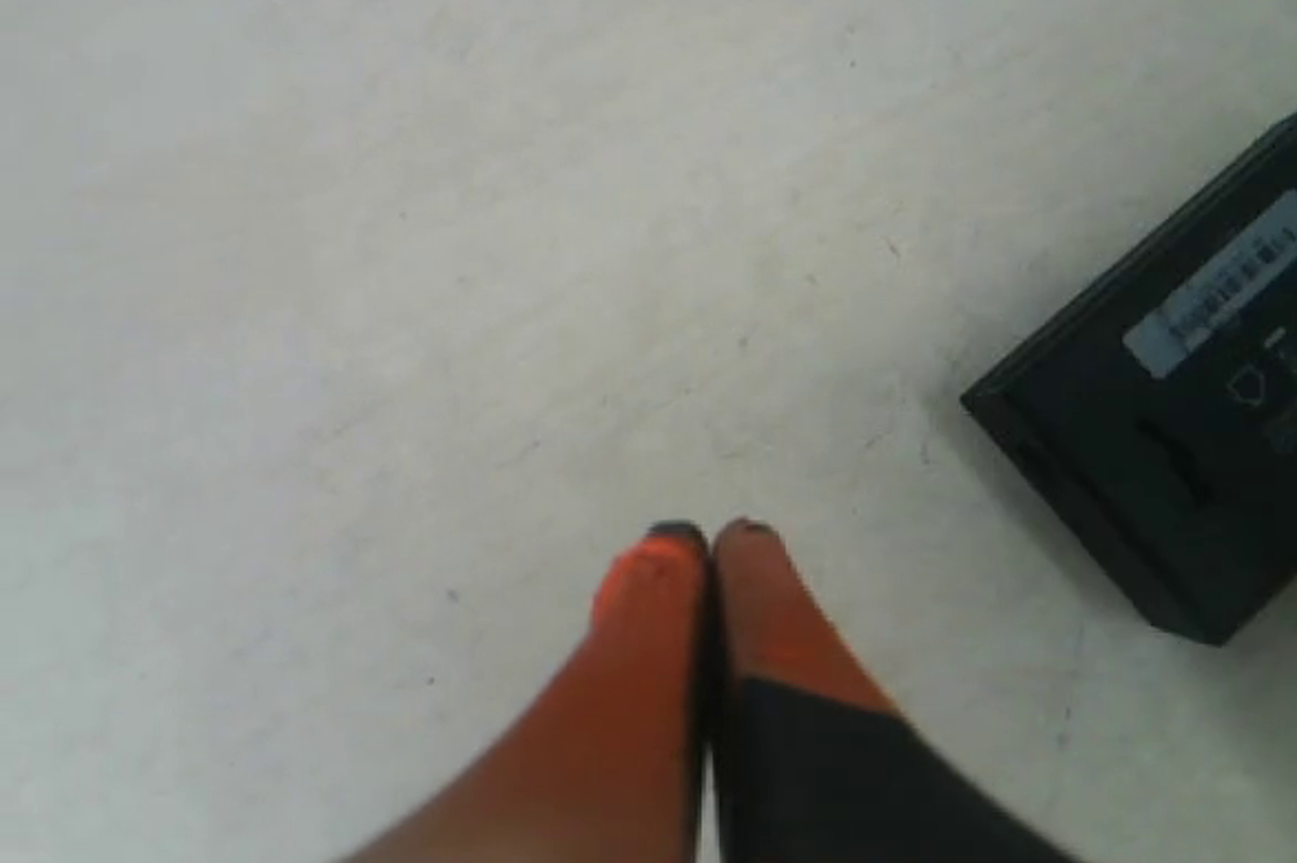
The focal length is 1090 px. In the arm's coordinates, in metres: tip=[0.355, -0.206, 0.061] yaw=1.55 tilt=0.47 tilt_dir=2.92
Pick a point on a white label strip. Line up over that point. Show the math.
White label strip: at (1291, 226)
Going straight down, the gripper lands at: (675, 539)
Gap right in the image ~ 0.096 m
Gap up in the image ~ 0.051 m
Image right, in the arm's axes = (cos(yaw), sin(yaw)) = (cos(1.55), sin(1.55)) = (0.021, 1.000)
Image up, in the arm's axes = (-sin(yaw), cos(yaw)) = (-1.000, 0.021)
Move = gap right * image right + gap up * image up = 0.096 * (0.021, 1.000) + 0.051 * (-1.000, 0.021) = (-0.049, 0.097) m
Goal = tip + move = (0.355, -0.206) + (-0.049, 0.097) = (0.306, -0.109) m
Distance to move = sqrt((-0.049)**2 + 0.097**2) = 0.109 m
Lined up to begin with (within 0.02 m)? 0.109 >= 0.02, so no
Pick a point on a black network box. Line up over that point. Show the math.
Black network box: at (1211, 410)
Going straight down, the gripper lands at: (675, 539)
Gap right in the image ~ 0.081 m
Gap up in the image ~ 0.022 m
Image right, in the arm's axes = (cos(yaw), sin(yaw)) = (cos(1.55), sin(1.55)) = (0.021, 1.000)
Image up, in the arm's axes = (-sin(yaw), cos(yaw)) = (-1.000, 0.021)
Move = gap right * image right + gap up * image up = 0.081 * (0.021, 1.000) + 0.022 * (-1.000, 0.021) = (-0.020, 0.081) m
Goal = tip + move = (0.355, -0.206) + (-0.020, 0.081) = (0.335, -0.125) m
Distance to move = sqrt((-0.020)**2 + 0.081**2) = 0.083 m
Lined up to begin with (within 0.02 m)? 0.083 >= 0.02, so no
